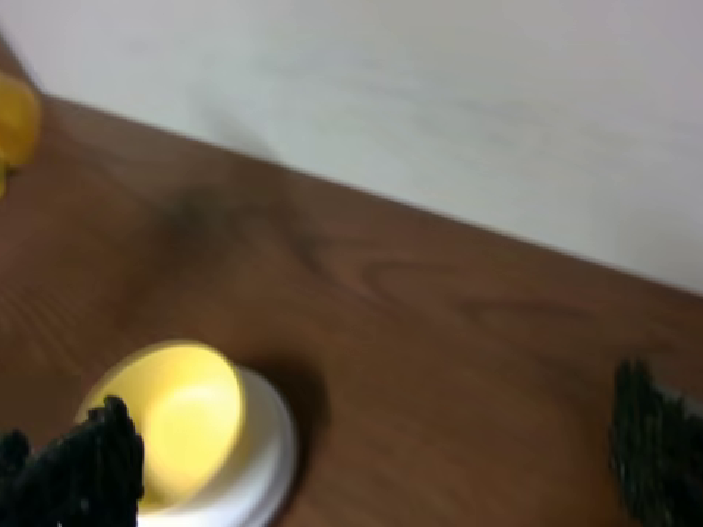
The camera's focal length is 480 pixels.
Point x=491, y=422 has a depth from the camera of thirty-seven centimetres.
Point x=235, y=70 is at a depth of fifty-six centimetres.
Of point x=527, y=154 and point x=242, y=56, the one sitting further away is point x=242, y=56.
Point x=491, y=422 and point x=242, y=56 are forty-six centimetres apart.
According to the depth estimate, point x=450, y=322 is forty-four centimetres from the camera.
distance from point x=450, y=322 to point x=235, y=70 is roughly thirty-eight centimetres
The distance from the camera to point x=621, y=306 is forty-two centimetres.
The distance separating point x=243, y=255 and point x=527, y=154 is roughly thirty-one centimetres.
